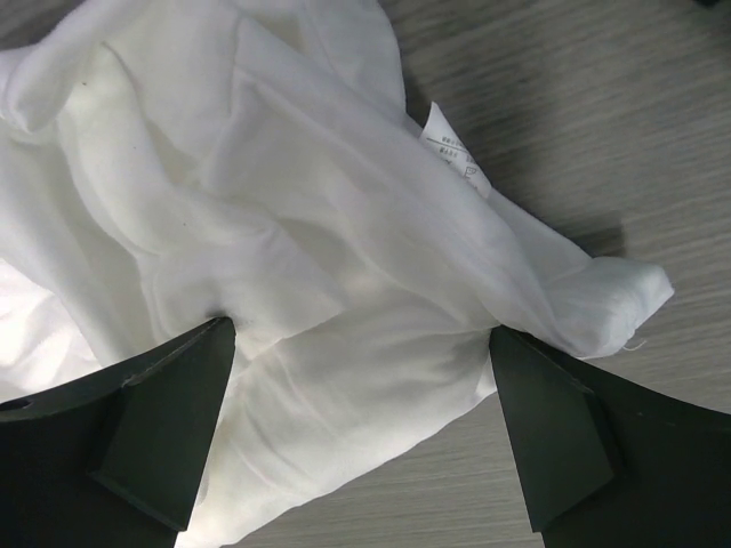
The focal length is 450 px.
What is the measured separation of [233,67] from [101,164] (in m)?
0.05

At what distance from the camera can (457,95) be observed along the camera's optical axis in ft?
0.38

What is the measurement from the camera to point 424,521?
21.3 centimetres

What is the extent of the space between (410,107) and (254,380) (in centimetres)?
10.4

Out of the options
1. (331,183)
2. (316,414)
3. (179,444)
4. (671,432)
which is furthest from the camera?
(316,414)

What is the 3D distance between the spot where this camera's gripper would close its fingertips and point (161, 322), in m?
0.07

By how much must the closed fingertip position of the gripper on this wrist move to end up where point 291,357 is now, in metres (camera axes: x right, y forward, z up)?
(-0.022, 0.001, -0.010)

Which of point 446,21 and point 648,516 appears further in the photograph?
point 446,21

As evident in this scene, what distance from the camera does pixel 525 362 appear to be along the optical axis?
0.381 feet

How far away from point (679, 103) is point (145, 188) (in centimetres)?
14.9

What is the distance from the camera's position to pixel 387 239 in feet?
0.43

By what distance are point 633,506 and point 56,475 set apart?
0.292 ft

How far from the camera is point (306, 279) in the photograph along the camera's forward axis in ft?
0.46

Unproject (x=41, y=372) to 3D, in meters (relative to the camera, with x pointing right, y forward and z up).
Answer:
(-0.128, 0.174, -0.039)

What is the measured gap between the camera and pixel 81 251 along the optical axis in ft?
0.48

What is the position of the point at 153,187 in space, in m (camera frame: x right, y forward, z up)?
(-0.065, 0.135, 0.026)

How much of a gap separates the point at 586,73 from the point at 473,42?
29 millimetres

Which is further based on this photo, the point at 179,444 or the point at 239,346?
the point at 239,346

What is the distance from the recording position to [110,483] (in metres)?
0.08

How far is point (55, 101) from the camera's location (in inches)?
5.03

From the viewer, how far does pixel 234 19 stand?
111mm

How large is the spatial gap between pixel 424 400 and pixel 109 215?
11.7 centimetres

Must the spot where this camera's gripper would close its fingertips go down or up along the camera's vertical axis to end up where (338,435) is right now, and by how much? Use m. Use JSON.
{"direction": "down", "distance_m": 0.037}

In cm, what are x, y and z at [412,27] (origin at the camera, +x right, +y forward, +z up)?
(1.1, 11.0, 6.1)

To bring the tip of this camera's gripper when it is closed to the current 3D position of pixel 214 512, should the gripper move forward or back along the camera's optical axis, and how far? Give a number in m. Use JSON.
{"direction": "forward", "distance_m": 0.023}

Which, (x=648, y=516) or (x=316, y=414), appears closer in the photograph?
(x=648, y=516)

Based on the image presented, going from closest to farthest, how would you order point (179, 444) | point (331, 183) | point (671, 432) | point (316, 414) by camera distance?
point (671, 432)
point (179, 444)
point (331, 183)
point (316, 414)
